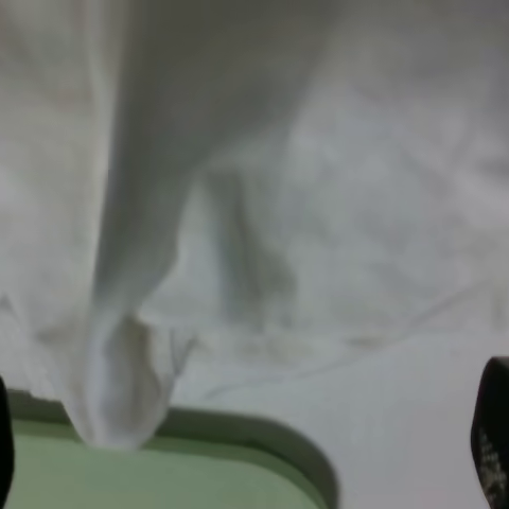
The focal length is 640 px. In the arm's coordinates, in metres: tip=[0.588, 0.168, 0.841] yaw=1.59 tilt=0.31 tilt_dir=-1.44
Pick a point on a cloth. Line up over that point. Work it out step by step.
Cloth: at (242, 191)
Spot straight below the gripper: (308, 239)
Offset right in the picture ≈ -0.020 m
Offset up in the picture ≈ 0.015 m
Picture right, in the arm's axes = (cos(yaw), sin(yaw)) = (cos(1.59), sin(1.59)) = (-0.019, 1.000)
Picture up, in the arm's axes = (-sin(yaw), cos(yaw)) = (-1.000, -0.019)
Move = offset right * picture right + offset up * picture up = -0.020 * (-0.019, 1.000) + 0.015 * (-1.000, -0.019) = (-0.015, -0.020) m
New position = tip + move = (0.588, 0.168) + (-0.015, -0.020) = (0.573, 0.148) m
Distance to move = sqrt((-0.015)^2 + (-0.020)^2) = 0.025 m
Already lined up (within 0.02 m)? 0.025 >= 0.02, so no
